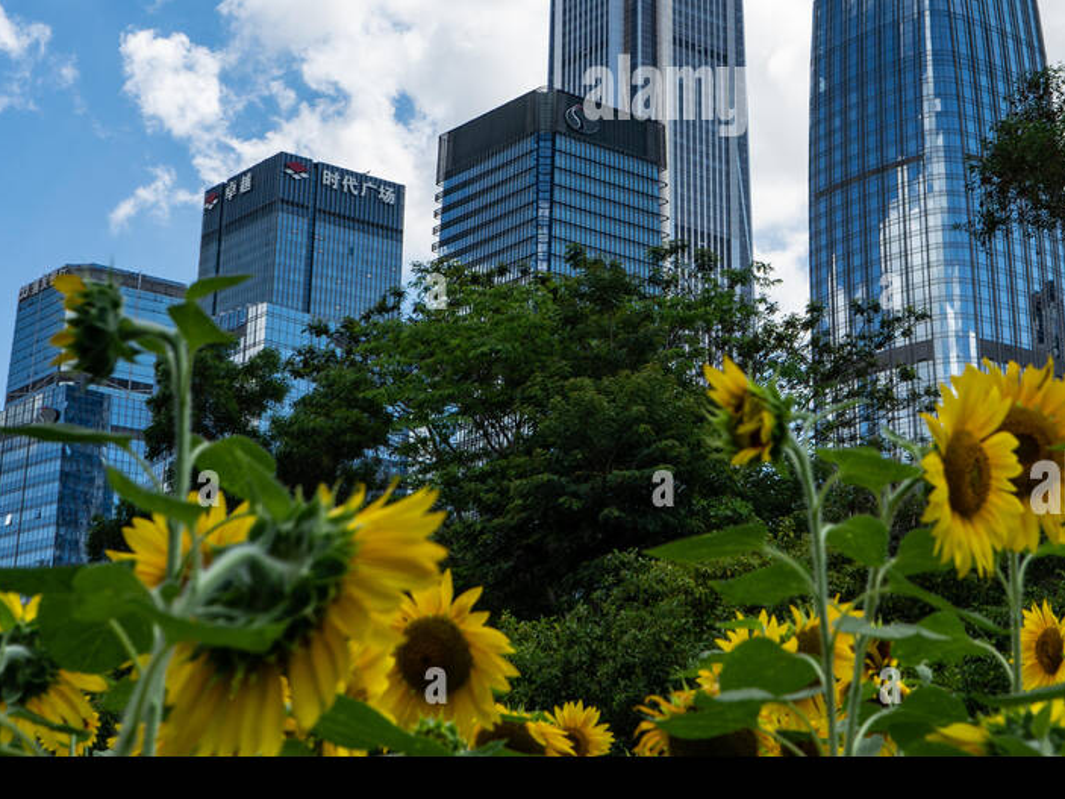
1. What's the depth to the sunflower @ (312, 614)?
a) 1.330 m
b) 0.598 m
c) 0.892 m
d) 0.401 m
c
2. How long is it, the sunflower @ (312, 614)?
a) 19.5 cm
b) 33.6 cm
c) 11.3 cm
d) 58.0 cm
a
